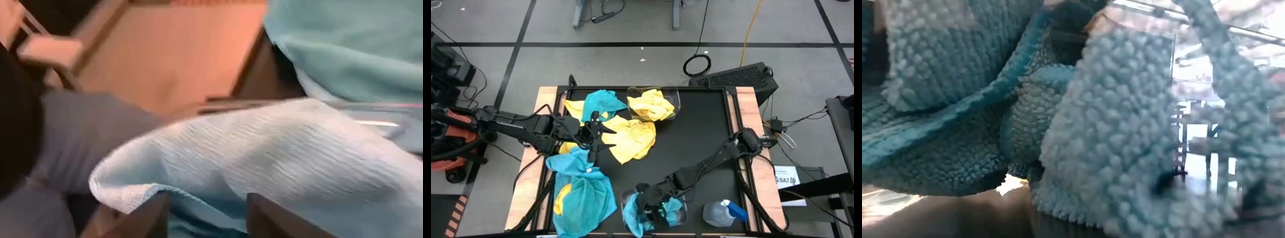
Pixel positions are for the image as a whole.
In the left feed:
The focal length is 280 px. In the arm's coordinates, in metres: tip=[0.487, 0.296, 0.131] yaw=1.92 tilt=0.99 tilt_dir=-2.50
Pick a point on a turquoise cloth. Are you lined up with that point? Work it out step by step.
Turquoise cloth: pixel (284, 162)
Spot straight below the gripper: (231, 224)
Error right in the image ≈ 0.029 m
Error up in the image ≈ 0.019 m
Image right, in the arm's axes = (cos(yaw), sin(yaw)) = (cos(1.92), sin(1.92)) = (-0.342, 0.940)
Image up, in the arm's axes = (-sin(yaw), cos(yaw)) = (-0.940, -0.342)
Move = error right × image right + error up × image up = 0.029 × (-0.342, 0.940) + 0.019 × (-0.940, -0.342) = (-0.028, 0.021) m
New position = tip + move = (0.487, 0.296) + (-0.028, 0.021) = (0.459, 0.317) m
Distance to move = √((-0.028)² + 0.021²) = 0.035 m
Lined up (within 0.02 m)? 0.035 ≥ 0.02, so no
